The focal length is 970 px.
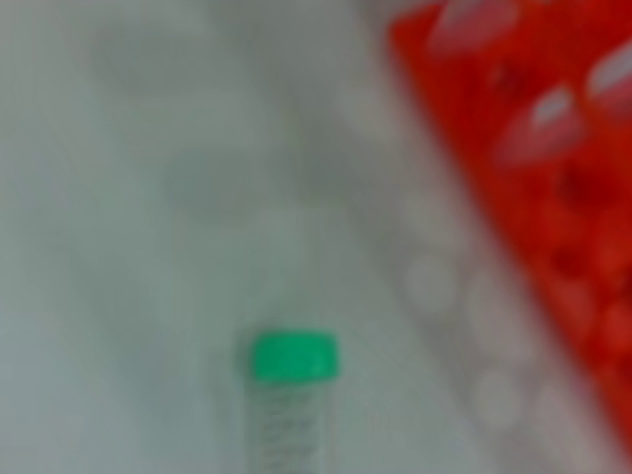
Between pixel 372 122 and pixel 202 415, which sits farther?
pixel 372 122

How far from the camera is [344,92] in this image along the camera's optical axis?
0.282 m

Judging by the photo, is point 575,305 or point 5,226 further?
point 575,305

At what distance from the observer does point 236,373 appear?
245mm

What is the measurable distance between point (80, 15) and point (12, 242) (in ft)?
0.212

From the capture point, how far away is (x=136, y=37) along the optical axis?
0.844 ft

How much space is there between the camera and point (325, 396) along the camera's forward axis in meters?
0.255

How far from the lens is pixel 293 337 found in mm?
246

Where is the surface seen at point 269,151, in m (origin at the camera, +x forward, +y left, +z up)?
(0.265, 0.013, 0.023)

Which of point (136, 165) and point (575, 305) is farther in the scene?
point (575, 305)

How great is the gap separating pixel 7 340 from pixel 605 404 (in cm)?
17.6

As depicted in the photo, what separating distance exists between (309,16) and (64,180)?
0.301ft

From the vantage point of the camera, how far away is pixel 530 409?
0.931 ft

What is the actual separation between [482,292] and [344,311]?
46mm

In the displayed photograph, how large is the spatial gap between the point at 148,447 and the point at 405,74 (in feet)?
0.441

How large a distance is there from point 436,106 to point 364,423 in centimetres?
9.4

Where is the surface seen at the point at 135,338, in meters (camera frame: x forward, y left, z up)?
(0.234, 0.044, -0.025)

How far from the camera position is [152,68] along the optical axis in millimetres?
256

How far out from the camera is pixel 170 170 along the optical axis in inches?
9.86

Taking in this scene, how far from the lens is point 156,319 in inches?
9.36

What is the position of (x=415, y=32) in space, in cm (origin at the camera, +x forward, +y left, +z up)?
(29.1, -2.8, 5.9)
